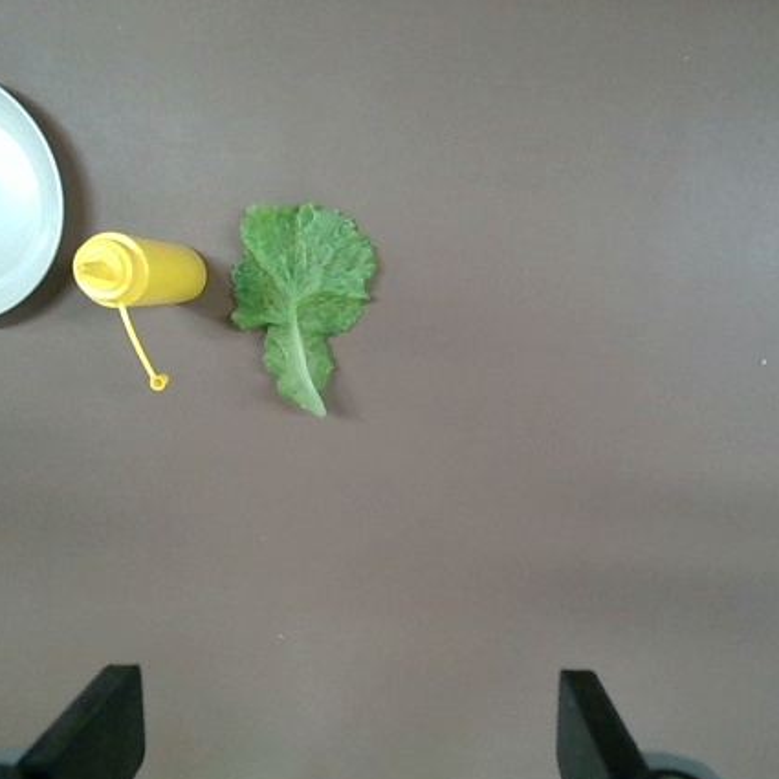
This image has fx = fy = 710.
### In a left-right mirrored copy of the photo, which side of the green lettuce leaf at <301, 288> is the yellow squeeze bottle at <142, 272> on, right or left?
Right

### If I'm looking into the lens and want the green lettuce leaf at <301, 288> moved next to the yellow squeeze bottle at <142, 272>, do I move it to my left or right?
Right

